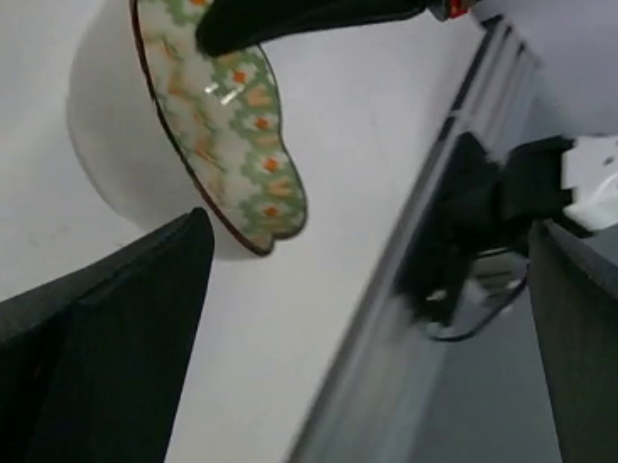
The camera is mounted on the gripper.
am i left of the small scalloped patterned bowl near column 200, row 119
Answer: nope
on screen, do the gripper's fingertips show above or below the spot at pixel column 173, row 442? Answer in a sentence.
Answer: In the frame, the gripper's fingertips are above the spot at pixel column 173, row 442.
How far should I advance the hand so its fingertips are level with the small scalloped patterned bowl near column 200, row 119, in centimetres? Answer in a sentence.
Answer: The small scalloped patterned bowl near column 200, row 119 lies ahead of the gripper tips, along the gripper axis, by 7.4 cm.
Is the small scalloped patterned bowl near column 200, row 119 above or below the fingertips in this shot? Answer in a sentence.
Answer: In the shot, the small scalloped patterned bowl near column 200, row 119 is above the fingertips.
